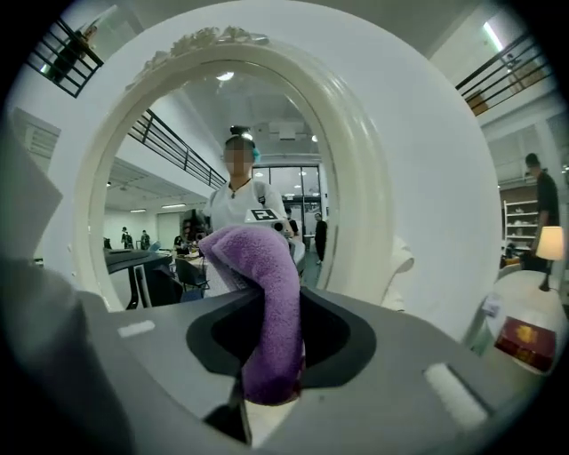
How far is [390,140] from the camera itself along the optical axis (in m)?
0.12

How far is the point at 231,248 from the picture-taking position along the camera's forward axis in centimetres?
10.7

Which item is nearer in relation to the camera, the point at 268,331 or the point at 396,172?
the point at 268,331

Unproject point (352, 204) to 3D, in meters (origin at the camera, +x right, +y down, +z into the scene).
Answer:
(0.067, -0.018, 0.123)

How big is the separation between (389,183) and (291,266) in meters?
0.13

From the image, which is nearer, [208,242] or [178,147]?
[208,242]

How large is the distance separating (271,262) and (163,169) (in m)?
3.85

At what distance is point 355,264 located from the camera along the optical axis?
0.392 ft

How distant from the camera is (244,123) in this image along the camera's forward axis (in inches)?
159.03

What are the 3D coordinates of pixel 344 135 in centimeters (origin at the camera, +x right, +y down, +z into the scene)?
(6.0, -8.9, 11.4)

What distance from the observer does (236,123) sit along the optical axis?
3972mm

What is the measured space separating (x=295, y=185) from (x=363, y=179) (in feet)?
20.55

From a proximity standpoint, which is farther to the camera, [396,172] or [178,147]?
[178,147]

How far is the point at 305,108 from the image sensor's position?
0.14 metres

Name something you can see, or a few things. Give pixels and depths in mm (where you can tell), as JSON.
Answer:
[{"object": "mirror", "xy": [214, 179]}, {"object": "cloth", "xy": [268, 294], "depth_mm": 92}]

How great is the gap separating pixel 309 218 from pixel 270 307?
241.87 inches

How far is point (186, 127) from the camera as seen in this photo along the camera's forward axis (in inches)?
113.63

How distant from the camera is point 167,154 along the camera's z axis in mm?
2480
